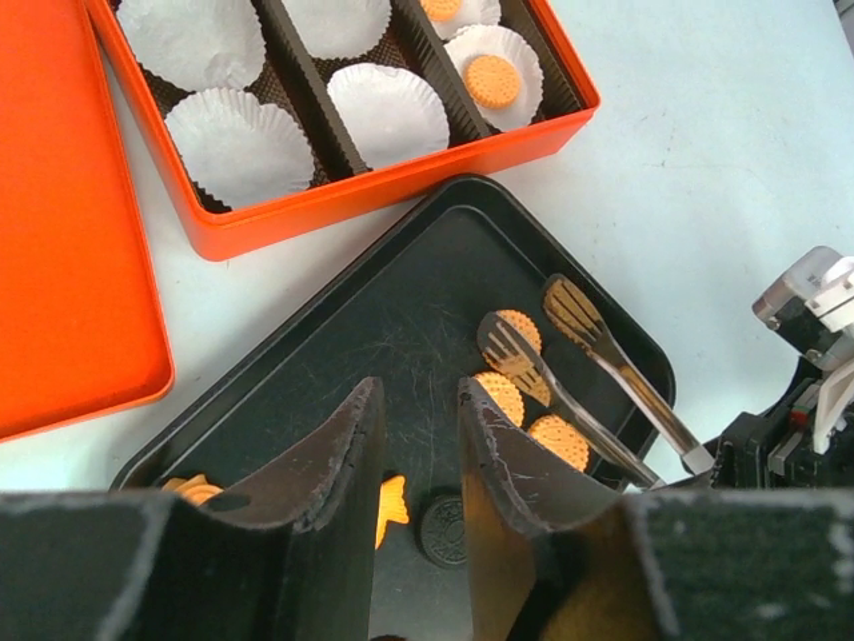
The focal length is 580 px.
Determine the left-right offset of the tray at <459, 263> from the fingertips.
[1] left by 3 cm
[2] right by 3 cm
2
How far from the tips of my gripper is the orange box at <232, 233>?
[1] 23 cm
[2] 11 cm
[3] 46 cm
1
How far must the arm move sideways so the gripper is aligned with the orange lid at <12, 341>?
[1] right by 22 cm
[2] left by 22 cm
2
lateral delta fingertips to the orange cookie at <491, 76>
[1] left by 6 cm
[2] right by 6 cm
2
how far till the fingertips are even with the orange lid at <12, 341>
[1] 7 cm
[2] 11 cm
2
How far forward, along the gripper's axis, is the tray at <459, 263> from the tips of the jaws?
[1] 51 cm
[2] 34 cm
[3] 22 cm
3
